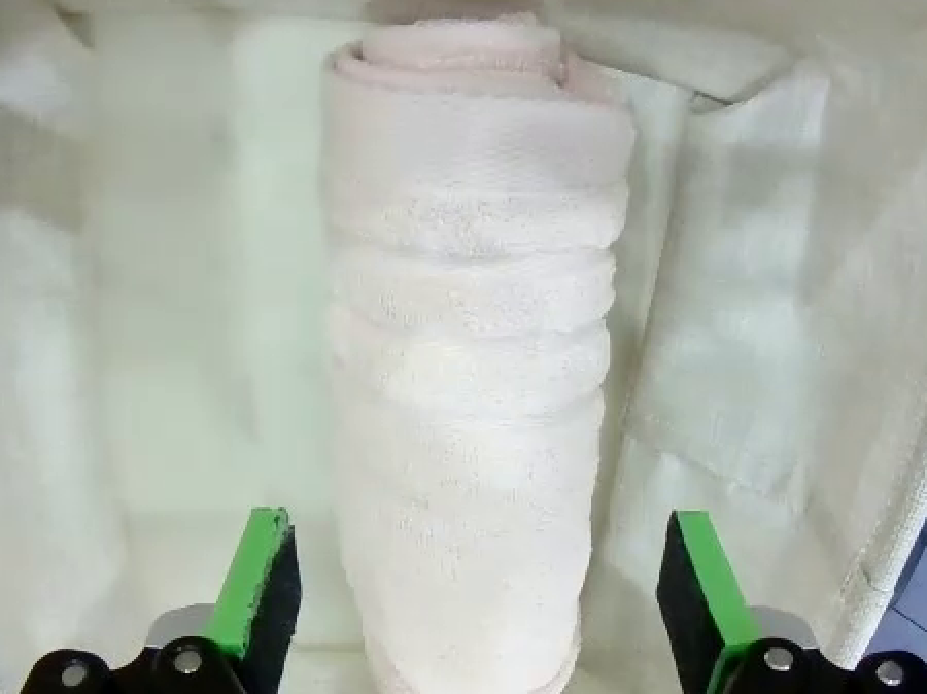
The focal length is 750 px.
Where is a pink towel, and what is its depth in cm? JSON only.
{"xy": [476, 363], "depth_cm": 17.5}
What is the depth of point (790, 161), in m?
0.190
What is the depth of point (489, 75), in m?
0.156
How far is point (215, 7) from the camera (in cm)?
17.4
